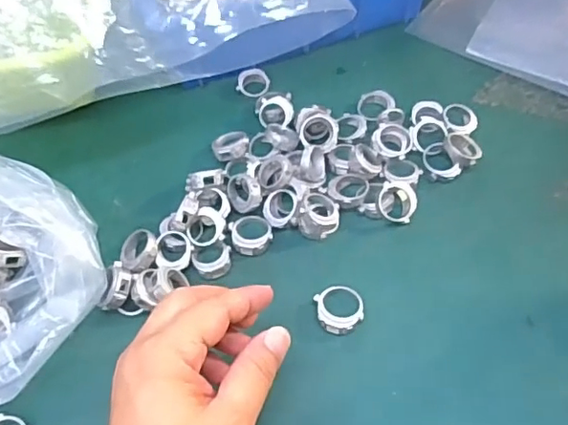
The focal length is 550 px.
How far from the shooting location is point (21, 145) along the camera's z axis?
39.0 cm

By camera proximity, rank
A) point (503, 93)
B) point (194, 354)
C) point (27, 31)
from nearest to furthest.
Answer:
1. point (194, 354)
2. point (27, 31)
3. point (503, 93)

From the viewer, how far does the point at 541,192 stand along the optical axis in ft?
1.240

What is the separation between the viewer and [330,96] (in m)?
0.435

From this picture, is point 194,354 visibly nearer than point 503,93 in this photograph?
Yes

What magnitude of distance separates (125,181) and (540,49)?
13.50 inches

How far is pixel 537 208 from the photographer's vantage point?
0.372 m

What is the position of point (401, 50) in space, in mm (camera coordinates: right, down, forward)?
(99, -137, 459)

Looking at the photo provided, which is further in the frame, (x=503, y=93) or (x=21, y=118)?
(x=503, y=93)

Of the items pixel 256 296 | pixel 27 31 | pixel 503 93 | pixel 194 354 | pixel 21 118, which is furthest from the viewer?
pixel 503 93

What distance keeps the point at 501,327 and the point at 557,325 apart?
3.2 cm

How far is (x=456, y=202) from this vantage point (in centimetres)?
38.0

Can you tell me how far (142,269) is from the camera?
1.140 ft

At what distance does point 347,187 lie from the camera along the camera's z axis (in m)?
0.388

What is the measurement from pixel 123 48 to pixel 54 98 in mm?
59

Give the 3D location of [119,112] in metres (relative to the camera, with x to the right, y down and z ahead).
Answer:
(-0.132, -0.080, 0.430)

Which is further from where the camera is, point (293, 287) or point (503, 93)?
point (503, 93)

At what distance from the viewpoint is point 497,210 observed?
0.375m

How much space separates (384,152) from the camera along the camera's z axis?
1.276 feet

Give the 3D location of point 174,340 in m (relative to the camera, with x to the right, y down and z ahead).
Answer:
(-0.049, 0.057, 0.246)

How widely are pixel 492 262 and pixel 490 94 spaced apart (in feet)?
0.477

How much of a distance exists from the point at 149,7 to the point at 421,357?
30.1cm

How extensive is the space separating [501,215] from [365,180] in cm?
9.3
